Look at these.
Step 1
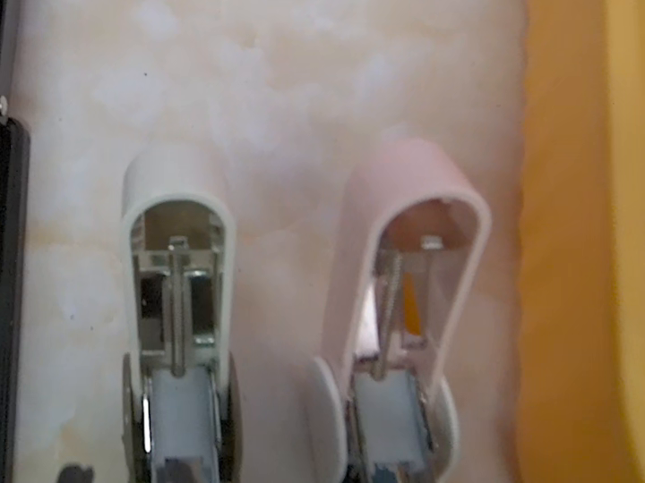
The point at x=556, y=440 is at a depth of 15.0cm.
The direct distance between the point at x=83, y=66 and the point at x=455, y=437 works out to 14.5cm.
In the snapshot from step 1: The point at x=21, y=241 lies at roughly 16.2cm from the camera.
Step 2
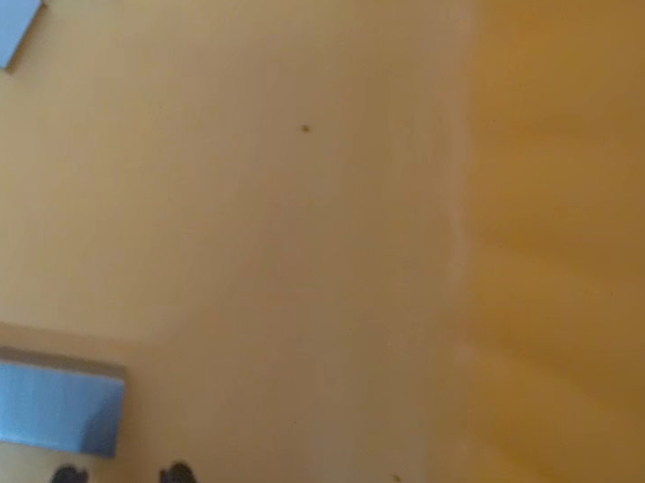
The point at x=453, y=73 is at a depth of 11.0cm.
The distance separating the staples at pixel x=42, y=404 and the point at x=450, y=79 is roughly 8.4cm.
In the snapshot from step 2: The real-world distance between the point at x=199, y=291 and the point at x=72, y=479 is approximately 3.4cm.
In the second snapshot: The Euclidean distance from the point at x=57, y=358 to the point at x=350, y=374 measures 5.0cm.
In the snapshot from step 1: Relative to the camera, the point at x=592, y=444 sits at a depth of 13.4cm.
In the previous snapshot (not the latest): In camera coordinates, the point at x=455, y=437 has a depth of 15.5cm.
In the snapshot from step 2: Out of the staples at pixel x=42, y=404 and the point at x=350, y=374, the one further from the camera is the point at x=350, y=374.
